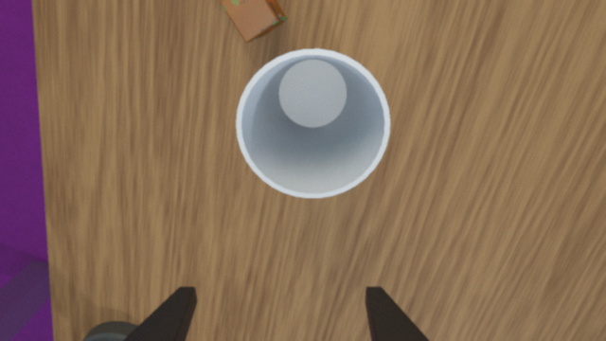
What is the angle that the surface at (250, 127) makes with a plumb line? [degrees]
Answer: 7
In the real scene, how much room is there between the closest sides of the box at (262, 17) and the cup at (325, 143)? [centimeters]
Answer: 1.8
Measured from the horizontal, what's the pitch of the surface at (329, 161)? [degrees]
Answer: 83
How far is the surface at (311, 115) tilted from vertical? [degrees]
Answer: 90
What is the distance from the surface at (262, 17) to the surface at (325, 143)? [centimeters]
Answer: 10.9
